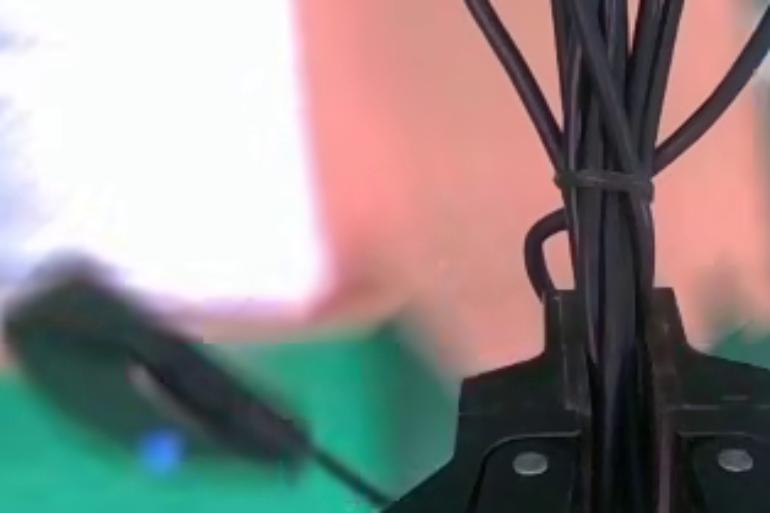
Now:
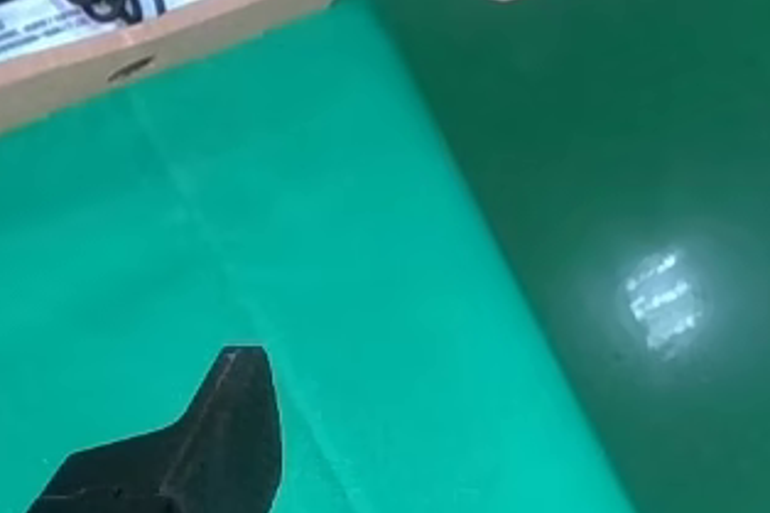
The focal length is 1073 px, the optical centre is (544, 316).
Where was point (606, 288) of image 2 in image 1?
out of view
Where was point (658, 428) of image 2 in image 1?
out of view
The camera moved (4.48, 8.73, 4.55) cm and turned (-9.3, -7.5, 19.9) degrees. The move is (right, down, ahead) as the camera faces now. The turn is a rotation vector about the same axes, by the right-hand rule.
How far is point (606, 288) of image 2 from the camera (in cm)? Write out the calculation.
In image 1: out of view, so can't triangulate
Depth by eye ~ 46.5 cm
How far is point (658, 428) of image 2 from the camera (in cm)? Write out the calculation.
In image 1: out of view, so can't triangulate
Depth by eye ~ 46.5 cm
